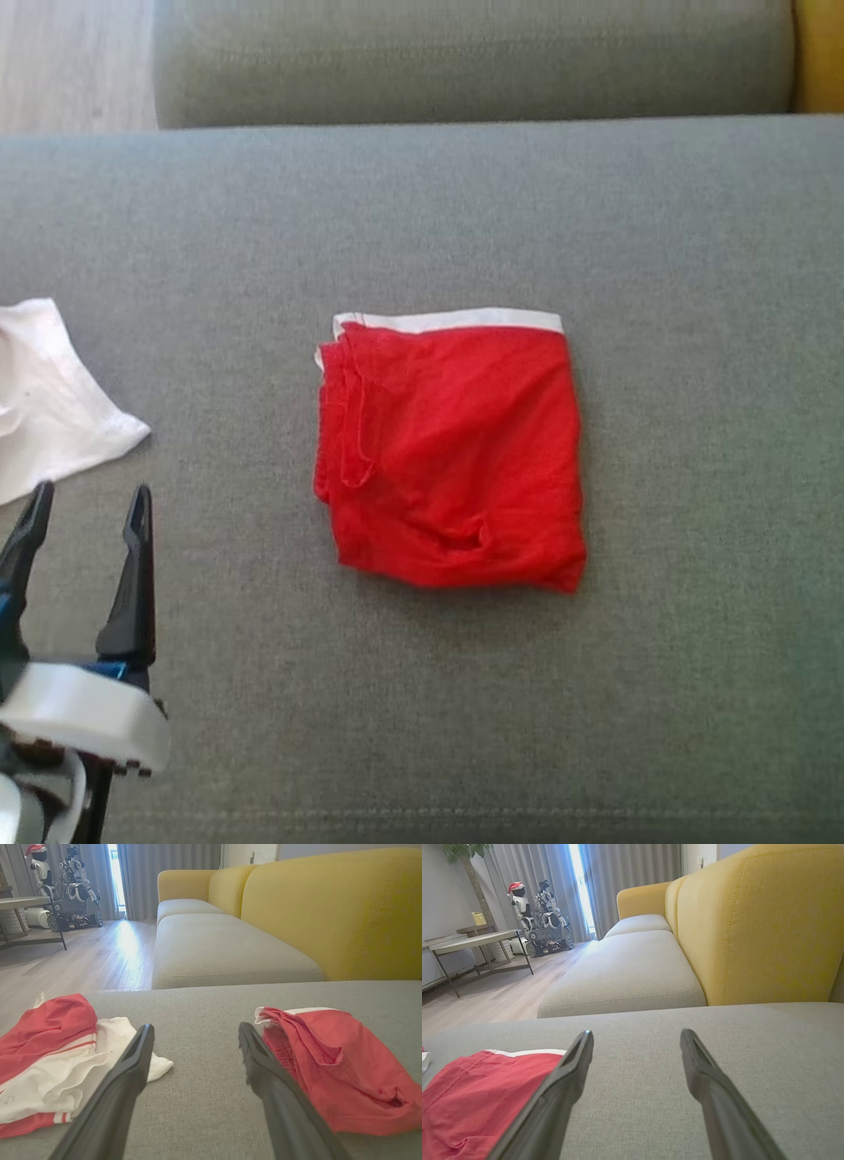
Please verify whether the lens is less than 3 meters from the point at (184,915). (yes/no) yes
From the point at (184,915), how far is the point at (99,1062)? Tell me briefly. Close to 1.39 meters.
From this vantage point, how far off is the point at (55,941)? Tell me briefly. Depth: 1.97 meters.
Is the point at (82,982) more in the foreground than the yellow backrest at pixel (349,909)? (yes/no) no
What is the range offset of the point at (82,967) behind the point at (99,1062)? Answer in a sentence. That's about 1.36 meters.
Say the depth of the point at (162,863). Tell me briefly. Roughly 3.26 meters from the viewpoint.
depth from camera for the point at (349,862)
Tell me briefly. 0.70 meters, roughly.
